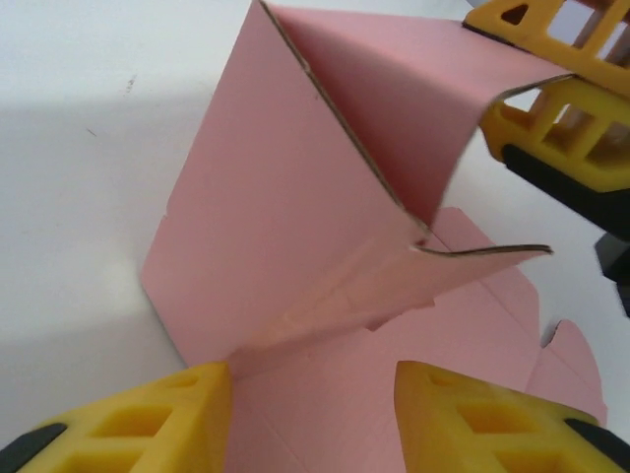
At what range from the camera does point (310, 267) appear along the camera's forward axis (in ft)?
0.240

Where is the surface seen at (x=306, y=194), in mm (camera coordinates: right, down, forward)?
(-1, -8, 70)

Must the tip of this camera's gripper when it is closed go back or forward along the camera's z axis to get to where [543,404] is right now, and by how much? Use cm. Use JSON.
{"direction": "back", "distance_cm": 2.5}

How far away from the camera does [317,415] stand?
0.133 m

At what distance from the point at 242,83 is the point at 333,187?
30 mm

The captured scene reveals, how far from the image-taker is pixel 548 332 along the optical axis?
22.1 centimetres

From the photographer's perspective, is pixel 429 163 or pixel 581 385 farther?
pixel 581 385

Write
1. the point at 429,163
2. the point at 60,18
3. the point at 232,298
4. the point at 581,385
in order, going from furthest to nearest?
the point at 581,385 > the point at 60,18 > the point at 232,298 > the point at 429,163

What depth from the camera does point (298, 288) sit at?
0.251 ft

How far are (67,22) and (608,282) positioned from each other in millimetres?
374

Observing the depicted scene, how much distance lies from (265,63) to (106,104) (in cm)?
12.6

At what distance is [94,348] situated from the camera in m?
0.113

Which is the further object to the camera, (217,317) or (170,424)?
(217,317)

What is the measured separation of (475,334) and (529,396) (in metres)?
0.131

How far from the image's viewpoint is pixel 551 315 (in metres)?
0.230

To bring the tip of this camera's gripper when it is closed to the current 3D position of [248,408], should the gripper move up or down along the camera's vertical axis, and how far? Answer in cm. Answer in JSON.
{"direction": "down", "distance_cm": 2.1}

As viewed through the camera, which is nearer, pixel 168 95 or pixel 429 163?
pixel 429 163

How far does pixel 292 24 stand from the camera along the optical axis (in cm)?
6.9

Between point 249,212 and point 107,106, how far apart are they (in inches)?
4.82

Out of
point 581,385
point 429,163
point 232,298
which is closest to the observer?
point 429,163

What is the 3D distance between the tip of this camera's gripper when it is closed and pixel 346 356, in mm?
60

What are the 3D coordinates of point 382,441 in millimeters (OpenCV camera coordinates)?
(26, 75, 140)

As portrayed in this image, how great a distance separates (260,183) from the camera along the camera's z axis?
0.257 feet

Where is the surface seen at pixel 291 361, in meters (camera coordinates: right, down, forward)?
(-0.007, 0.044, 0.138)

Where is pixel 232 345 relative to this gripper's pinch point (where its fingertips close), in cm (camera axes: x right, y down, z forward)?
(-2.2, -0.7, 0.5)

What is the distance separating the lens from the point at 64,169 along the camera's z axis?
0.140 meters

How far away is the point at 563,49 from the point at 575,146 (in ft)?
0.063
